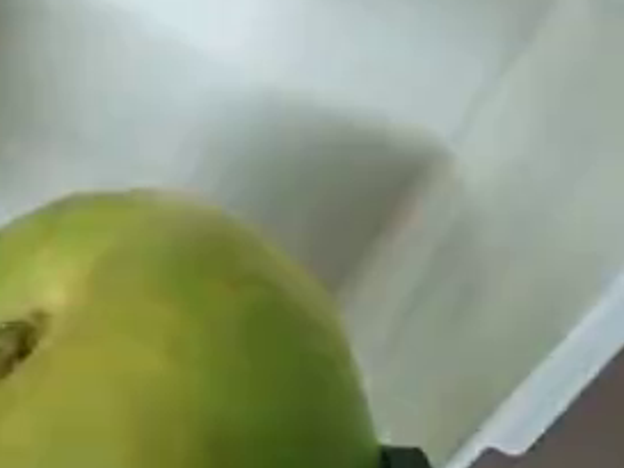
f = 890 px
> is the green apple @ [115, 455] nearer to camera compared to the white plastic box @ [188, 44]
yes
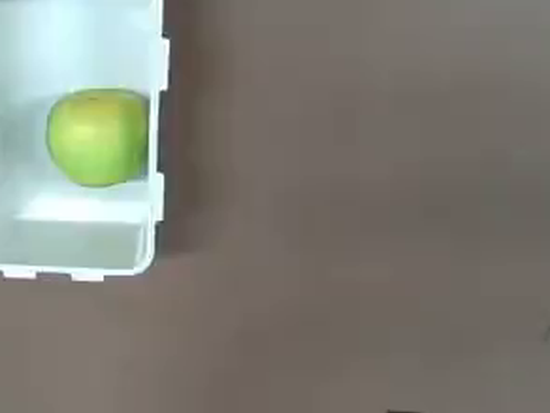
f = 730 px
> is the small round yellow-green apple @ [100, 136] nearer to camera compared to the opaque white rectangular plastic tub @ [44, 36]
yes
